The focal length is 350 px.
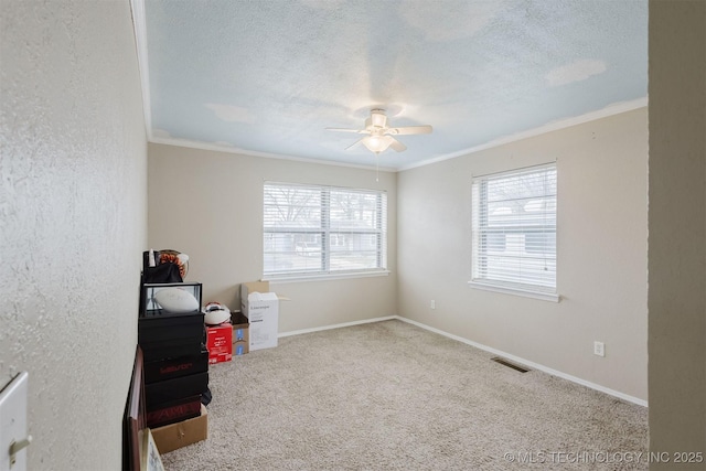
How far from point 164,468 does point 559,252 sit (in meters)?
3.59

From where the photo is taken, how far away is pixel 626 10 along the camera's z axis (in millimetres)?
1667

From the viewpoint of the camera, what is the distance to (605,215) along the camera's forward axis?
10.0 ft

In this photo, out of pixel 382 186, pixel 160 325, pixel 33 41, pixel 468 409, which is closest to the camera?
pixel 33 41

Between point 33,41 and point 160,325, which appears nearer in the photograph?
point 33,41

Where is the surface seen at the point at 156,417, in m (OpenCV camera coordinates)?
(-1.21, 1.12, 2.17)

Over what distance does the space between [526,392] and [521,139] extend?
8.18 ft

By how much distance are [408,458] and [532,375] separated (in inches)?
73.5

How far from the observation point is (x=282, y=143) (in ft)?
13.4

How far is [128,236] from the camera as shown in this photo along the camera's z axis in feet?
4.96

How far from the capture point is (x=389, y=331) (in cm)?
484

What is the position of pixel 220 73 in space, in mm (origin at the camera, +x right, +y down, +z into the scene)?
(-877, -1070, 2316)

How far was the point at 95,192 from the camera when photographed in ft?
2.45

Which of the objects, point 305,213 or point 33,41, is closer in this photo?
point 33,41

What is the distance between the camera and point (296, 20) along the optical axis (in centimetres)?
176

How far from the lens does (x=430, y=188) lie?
4891 mm

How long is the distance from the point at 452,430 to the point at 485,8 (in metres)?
2.56

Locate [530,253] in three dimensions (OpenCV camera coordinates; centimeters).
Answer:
(187, 19, 371)

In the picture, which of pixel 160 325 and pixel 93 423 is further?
pixel 160 325

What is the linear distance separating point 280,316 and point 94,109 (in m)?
4.10

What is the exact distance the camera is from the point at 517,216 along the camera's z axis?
12.5ft

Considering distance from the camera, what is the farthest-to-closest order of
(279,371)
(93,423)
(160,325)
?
(279,371) > (160,325) > (93,423)

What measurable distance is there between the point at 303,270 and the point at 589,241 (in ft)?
10.9
